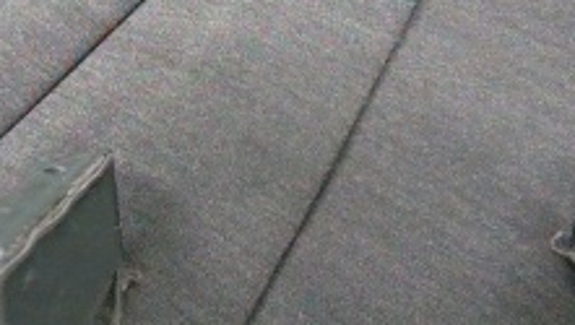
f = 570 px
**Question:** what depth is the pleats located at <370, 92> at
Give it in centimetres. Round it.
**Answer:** 12

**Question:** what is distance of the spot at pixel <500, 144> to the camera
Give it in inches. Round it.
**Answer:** 4

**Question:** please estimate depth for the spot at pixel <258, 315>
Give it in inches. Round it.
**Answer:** 4

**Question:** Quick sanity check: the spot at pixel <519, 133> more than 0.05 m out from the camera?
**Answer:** Yes

